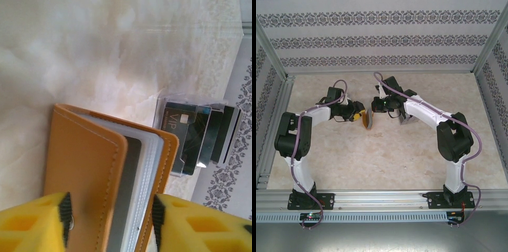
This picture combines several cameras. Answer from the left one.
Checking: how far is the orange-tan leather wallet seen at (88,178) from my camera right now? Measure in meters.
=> About 0.101 meters from the camera.
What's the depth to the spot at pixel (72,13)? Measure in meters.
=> Estimated at 0.125 meters.
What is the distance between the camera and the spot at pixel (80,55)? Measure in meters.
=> Depth: 0.139 meters.
